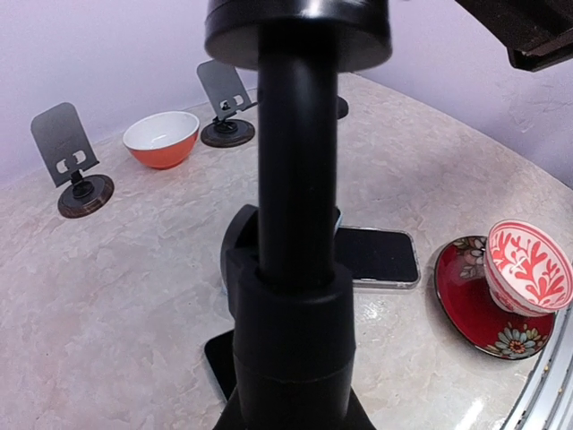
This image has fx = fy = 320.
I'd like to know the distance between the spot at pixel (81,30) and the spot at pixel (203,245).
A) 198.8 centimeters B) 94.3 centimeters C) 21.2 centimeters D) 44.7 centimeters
D
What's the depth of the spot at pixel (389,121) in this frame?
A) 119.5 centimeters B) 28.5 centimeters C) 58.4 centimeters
C
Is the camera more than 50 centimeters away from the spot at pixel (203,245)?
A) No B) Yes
A
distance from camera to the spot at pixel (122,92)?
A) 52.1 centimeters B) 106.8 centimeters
A
